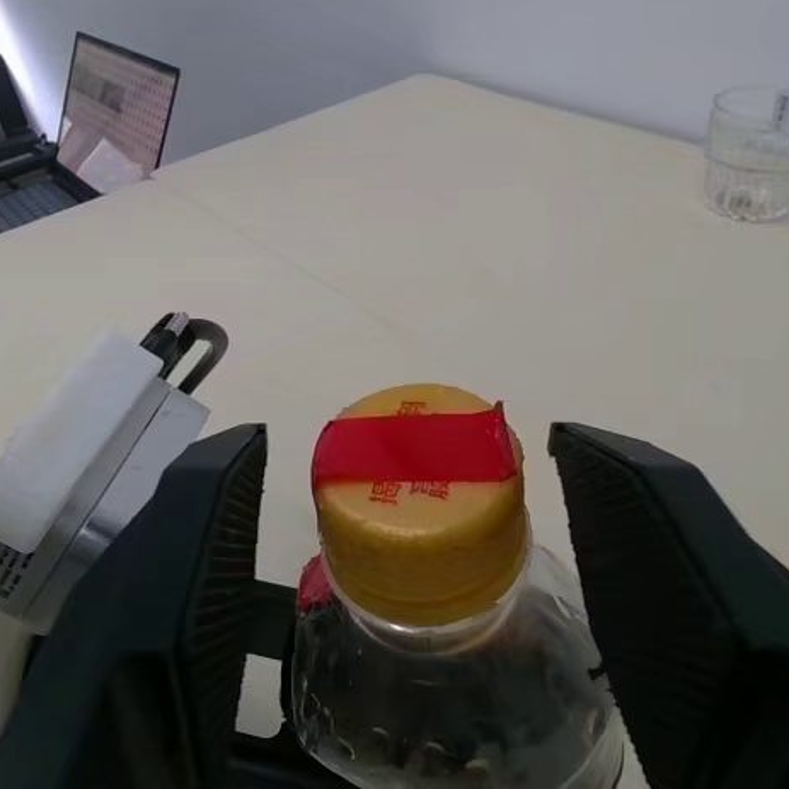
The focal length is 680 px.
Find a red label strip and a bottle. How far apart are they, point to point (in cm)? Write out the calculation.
Red label strip: at (426, 447), depth ≈ 8.8 cm
Bottle: at (445, 660), depth ≈ 9.5 cm
Gap in the image plane ≈ 3.1 cm
Depth gap = 9.5 − 8.8 = 0.7 cm
Distance = √(gap in the image plane² + depth gap²) = √(3.1² + 0.7²) = 3.2 cm
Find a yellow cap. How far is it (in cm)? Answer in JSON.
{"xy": [426, 554], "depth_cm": 8.0}
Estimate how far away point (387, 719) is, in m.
0.100
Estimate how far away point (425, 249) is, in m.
0.507
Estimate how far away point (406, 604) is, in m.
0.086
